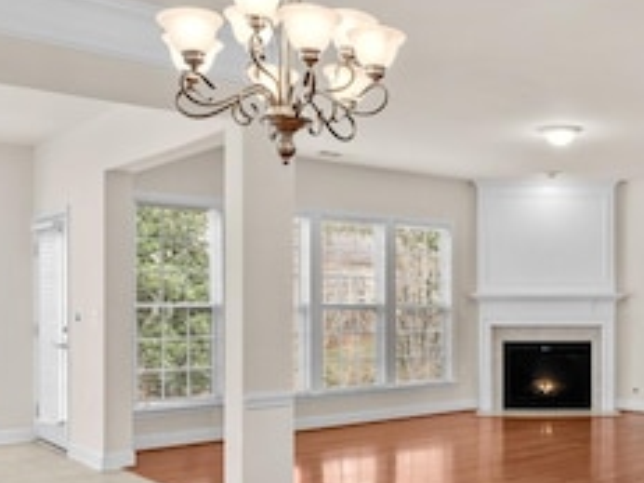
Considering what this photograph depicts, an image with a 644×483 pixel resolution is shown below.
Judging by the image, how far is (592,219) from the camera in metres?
8.77

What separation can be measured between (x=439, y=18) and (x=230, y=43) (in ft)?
3.70

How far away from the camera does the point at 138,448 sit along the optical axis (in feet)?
23.6

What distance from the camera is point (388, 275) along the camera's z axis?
869cm

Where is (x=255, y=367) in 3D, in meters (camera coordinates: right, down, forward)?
(-0.33, 0.69, 4.52)

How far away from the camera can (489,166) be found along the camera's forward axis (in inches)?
322

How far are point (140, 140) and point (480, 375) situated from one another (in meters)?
4.74

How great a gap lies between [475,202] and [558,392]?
7.86 feet

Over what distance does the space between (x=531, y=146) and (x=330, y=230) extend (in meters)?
2.36

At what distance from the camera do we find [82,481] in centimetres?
604

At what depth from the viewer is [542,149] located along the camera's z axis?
23.4 ft

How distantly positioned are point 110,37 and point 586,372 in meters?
6.42

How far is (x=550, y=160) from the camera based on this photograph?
7.69 metres

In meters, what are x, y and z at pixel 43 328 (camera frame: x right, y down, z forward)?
(-2.36, 0.80, 7.79)

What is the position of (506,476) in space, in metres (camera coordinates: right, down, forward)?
(1.33, 1.70, 5.58)

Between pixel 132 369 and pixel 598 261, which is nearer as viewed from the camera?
pixel 132 369

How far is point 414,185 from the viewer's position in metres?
8.90

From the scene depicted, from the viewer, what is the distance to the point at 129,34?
4190 millimetres

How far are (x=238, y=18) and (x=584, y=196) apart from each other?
281 inches

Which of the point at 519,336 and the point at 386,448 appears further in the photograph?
the point at 519,336

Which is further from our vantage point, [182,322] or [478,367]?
[478,367]
